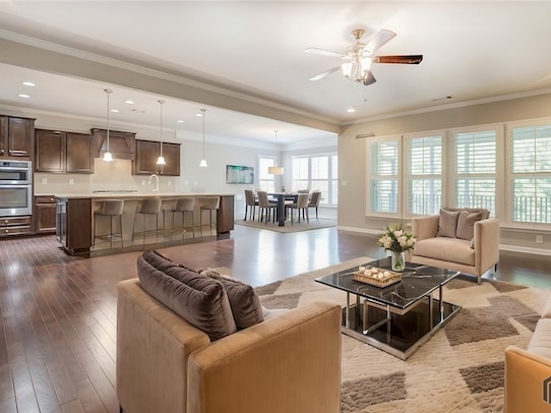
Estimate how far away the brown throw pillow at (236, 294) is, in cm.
124.8
